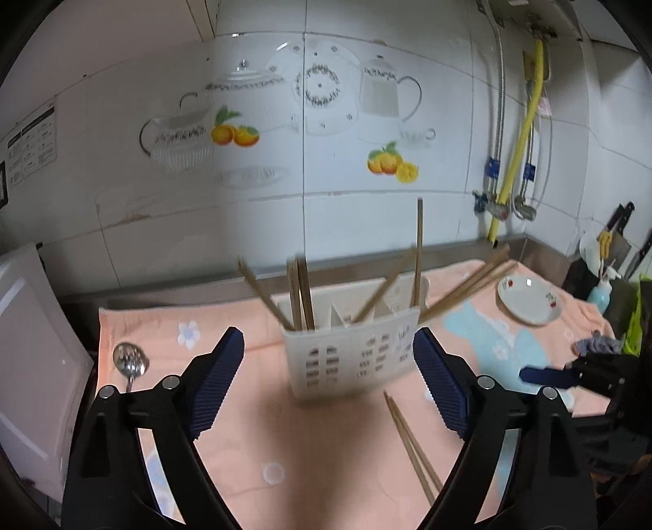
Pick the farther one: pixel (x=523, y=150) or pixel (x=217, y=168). pixel (x=523, y=150)
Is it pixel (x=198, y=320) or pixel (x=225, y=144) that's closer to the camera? pixel (x=225, y=144)
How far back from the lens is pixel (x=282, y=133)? 0.304 m
